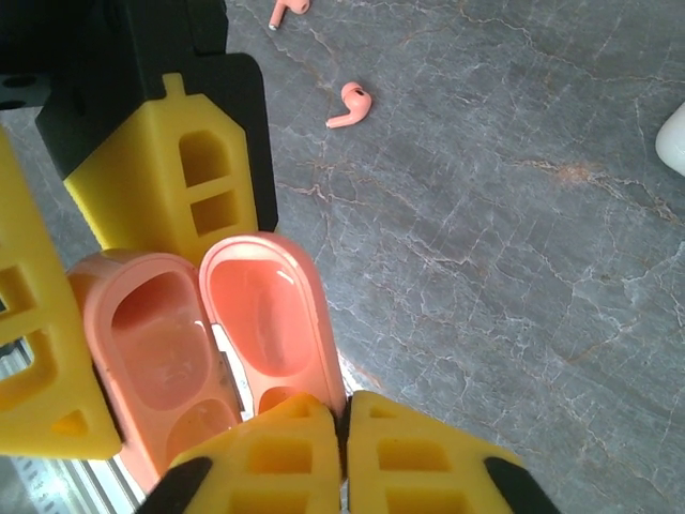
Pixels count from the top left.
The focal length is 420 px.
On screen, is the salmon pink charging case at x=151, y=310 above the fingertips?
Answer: Yes.
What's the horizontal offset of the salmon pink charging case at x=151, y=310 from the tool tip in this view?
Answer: Looks like 3.5 cm to the left.
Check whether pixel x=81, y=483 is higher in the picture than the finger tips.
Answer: No.
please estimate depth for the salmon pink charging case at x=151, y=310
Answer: Roughly 7.5 cm.
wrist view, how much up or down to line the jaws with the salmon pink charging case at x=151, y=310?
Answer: It's 3.1 cm up.
